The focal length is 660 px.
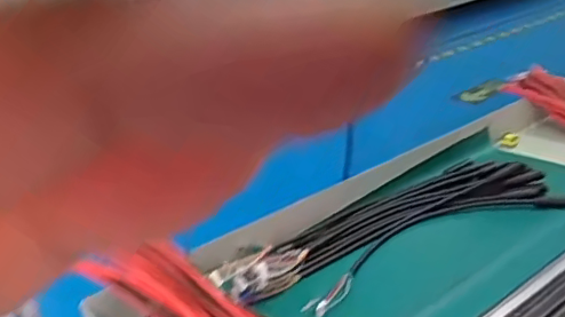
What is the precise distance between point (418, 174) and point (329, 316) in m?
0.281

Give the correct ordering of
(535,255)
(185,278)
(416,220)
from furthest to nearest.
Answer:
(416,220) > (535,255) > (185,278)

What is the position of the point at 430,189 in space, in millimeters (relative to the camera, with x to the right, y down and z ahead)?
(178, 37, 785)

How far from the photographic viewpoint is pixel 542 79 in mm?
934

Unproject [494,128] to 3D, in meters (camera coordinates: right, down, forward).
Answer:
(0.294, -0.041, 0.901)

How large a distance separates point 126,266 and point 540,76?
2.117 ft

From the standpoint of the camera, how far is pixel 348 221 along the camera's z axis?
73.2 cm

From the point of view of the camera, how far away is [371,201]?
0.768 meters

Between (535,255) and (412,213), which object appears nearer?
(535,255)

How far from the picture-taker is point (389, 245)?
2.284 feet

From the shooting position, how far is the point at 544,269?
2.118 ft

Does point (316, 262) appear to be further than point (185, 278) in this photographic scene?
Yes

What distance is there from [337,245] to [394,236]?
64mm

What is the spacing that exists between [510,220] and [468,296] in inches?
5.88

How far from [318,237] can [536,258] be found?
225mm

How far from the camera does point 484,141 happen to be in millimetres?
876

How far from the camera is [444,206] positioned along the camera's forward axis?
75.4 centimetres

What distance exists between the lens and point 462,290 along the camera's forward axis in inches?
24.48

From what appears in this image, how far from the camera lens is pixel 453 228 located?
0.714 m

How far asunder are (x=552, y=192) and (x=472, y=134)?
16.1 centimetres

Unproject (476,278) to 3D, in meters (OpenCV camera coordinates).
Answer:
(0.189, 0.117, 0.635)

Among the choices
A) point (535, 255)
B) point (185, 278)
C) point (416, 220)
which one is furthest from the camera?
point (416, 220)

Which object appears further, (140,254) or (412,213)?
(412,213)
